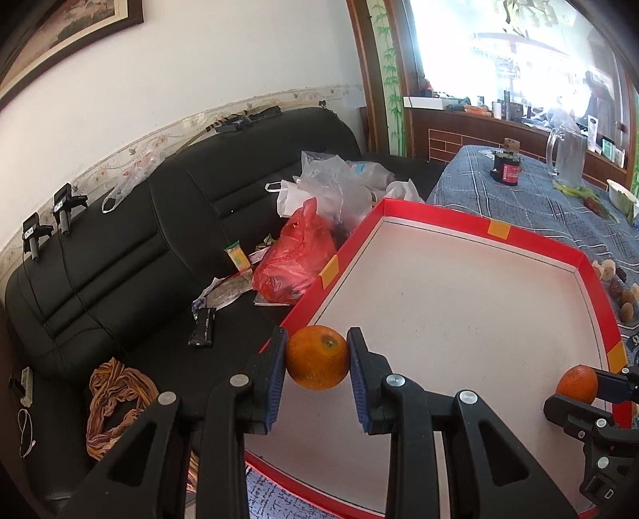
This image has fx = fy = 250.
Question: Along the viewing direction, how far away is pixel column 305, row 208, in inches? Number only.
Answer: 25.1

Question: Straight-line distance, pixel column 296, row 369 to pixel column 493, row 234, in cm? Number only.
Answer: 23.4

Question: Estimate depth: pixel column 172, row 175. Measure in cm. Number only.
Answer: 68.7

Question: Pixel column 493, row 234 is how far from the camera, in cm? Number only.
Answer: 20.7

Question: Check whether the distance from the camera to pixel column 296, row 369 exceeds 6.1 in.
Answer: No.

